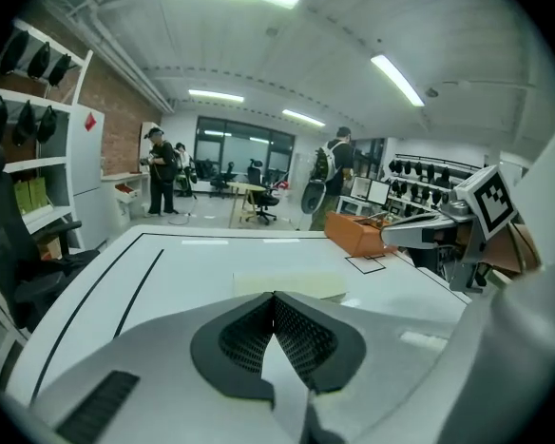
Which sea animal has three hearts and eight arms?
An octopus has three hearts and eight arms.
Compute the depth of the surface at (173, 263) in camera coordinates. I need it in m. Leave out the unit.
0.21
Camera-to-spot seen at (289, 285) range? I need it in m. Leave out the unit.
0.19
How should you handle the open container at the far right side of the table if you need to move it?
Grip its side firmly, keep it level
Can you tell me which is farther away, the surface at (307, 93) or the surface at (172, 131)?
surface at (172, 131)
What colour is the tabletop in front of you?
White
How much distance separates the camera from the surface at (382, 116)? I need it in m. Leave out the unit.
2.50
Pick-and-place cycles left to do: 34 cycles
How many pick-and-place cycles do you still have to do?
I have 34 cycles left to do.
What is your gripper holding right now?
Nothing visible
